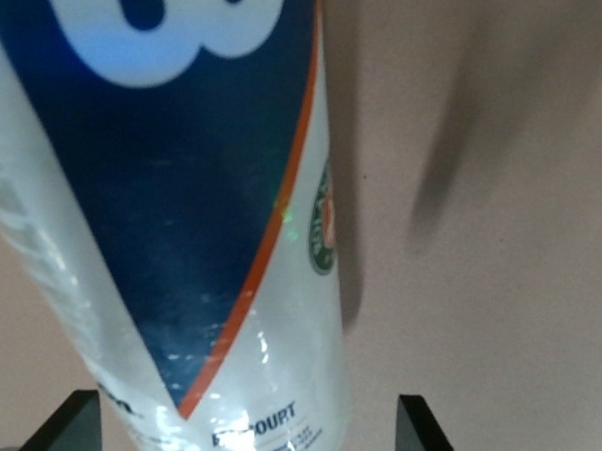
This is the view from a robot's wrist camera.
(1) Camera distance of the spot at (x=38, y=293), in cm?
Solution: 19.4 centimetres
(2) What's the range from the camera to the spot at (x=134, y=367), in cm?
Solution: 10.3 centimetres
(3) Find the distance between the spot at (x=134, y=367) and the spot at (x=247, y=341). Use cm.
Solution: 2.5 centimetres
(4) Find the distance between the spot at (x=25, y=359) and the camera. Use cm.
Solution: 22.2 centimetres
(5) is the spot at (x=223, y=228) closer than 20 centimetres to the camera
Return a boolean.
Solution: true
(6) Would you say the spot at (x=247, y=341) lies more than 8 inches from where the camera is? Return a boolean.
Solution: false
